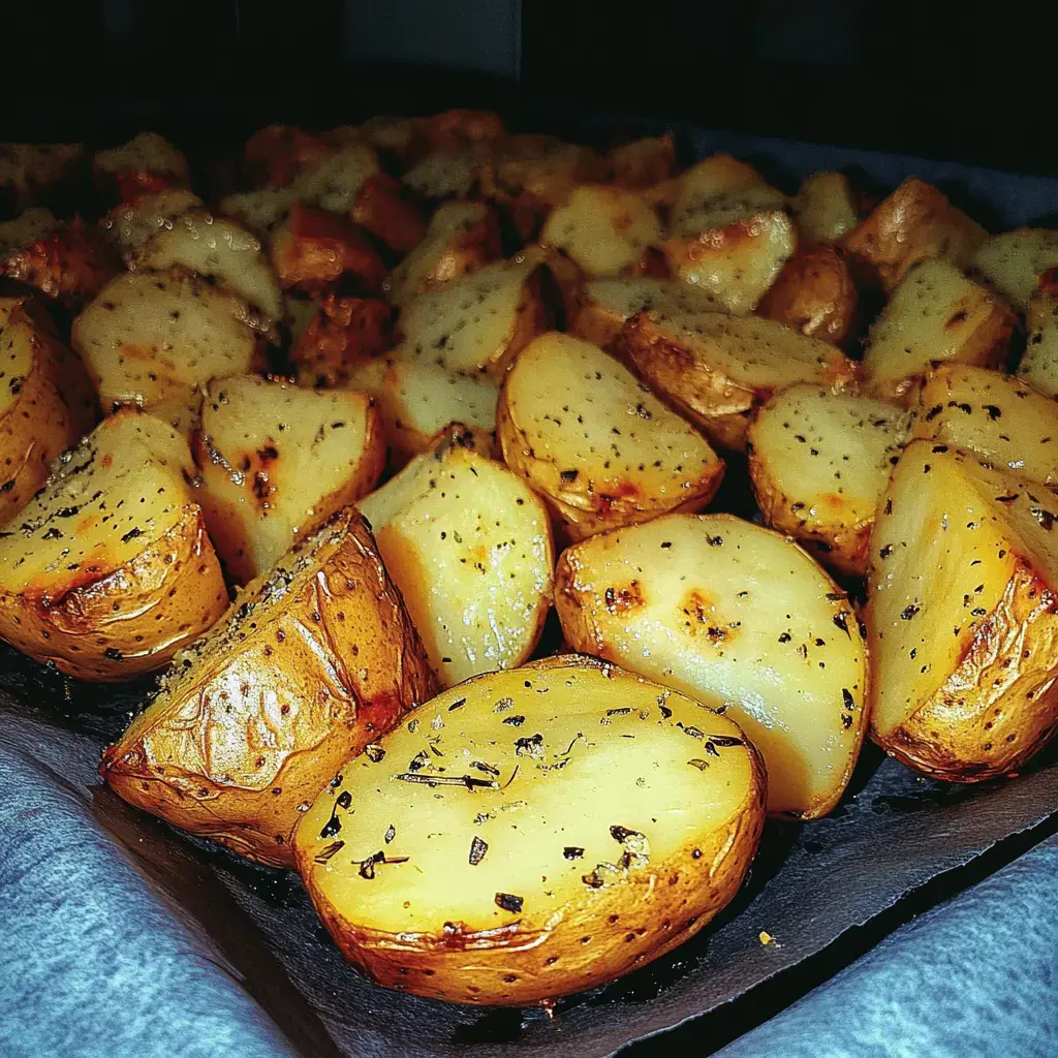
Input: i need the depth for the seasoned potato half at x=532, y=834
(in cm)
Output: It's roughly 21 cm from the lens.
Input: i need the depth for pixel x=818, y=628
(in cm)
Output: It's roughly 25 cm from the lens.
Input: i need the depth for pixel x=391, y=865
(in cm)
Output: It's roughly 21 cm from the lens.
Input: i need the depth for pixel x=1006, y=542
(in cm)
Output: It's roughly 24 cm from the lens.
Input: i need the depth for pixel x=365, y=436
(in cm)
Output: It's roughly 29 cm from the lens.
